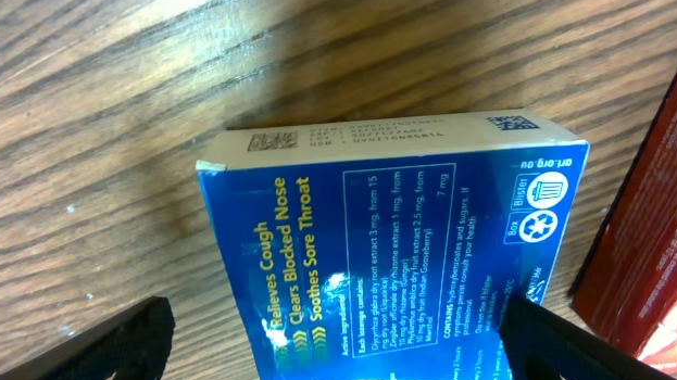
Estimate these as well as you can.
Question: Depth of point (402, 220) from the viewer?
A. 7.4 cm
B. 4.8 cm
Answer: A.

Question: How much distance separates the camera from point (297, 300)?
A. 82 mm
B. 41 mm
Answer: A.

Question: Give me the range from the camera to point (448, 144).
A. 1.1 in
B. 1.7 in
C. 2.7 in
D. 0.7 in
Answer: C.

